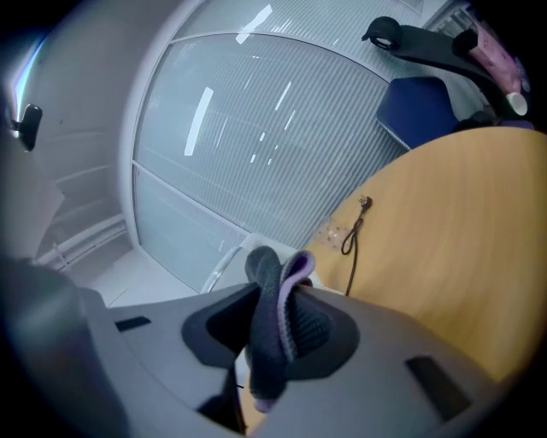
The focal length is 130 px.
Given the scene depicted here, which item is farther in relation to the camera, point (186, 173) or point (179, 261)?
point (179, 261)

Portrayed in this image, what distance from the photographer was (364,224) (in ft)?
1.037

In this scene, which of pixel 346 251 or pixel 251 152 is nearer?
pixel 346 251

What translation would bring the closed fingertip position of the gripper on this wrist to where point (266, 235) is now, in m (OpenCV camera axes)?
(-0.037, 0.055, 0.666)

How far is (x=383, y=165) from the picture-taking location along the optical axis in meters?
0.492

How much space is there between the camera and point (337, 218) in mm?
522

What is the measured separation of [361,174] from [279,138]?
0.435 meters

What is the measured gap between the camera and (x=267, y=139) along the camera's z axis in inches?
22.50

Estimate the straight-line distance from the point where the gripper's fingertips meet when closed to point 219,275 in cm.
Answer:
6.1

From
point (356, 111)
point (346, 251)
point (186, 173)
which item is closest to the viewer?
point (346, 251)

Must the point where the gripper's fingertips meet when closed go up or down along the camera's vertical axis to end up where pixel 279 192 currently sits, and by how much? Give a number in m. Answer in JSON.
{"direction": "up", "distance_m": 0.187}

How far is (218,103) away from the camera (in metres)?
0.533

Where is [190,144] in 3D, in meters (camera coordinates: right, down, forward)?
(-0.512, -0.453, 0.649)

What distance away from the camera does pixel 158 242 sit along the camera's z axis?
107.9 cm

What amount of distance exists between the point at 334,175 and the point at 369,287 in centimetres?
51.6

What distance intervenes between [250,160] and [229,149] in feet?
0.454

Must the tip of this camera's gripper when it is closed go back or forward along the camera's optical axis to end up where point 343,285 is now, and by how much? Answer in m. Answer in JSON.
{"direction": "forward", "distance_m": 0.168}

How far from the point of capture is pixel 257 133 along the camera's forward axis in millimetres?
569

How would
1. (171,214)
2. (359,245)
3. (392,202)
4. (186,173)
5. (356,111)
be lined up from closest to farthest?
(392,202) → (359,245) → (356,111) → (186,173) → (171,214)

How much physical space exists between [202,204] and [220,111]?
22.30 inches

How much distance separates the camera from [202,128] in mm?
602

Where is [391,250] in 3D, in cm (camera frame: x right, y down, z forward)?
(22.3, 6.1, 19.0)

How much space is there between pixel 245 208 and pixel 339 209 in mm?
498

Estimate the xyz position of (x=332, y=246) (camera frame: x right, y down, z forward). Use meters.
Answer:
(0.185, 0.090, 0.375)

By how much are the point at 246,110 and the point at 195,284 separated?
158.6 cm

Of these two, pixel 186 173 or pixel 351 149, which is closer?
pixel 351 149

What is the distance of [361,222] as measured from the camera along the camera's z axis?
32.9 centimetres
